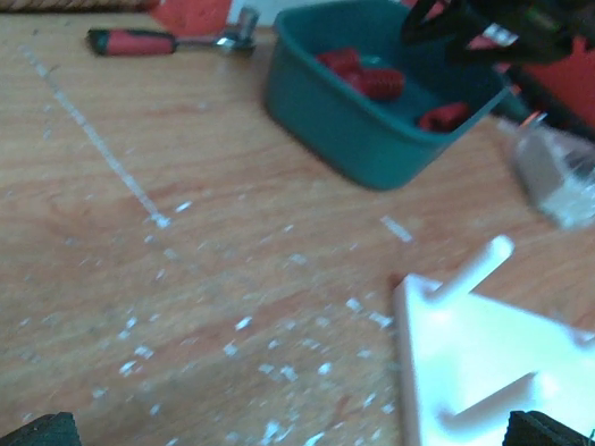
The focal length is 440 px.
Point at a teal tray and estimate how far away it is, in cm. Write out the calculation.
Location: (371, 141)
Opposite edges: (276, 21), (449, 143)
Apparent span = sqrt((449 - 276)^2 + (143 - 21)^2) = 212 px
Real span: about 15.2 cm
Depth = focal length * real span / apparent span = 440 * 15.2 / 212 = 31.5 cm
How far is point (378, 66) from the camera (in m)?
0.48
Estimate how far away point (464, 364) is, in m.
0.25
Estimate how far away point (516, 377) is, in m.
0.26
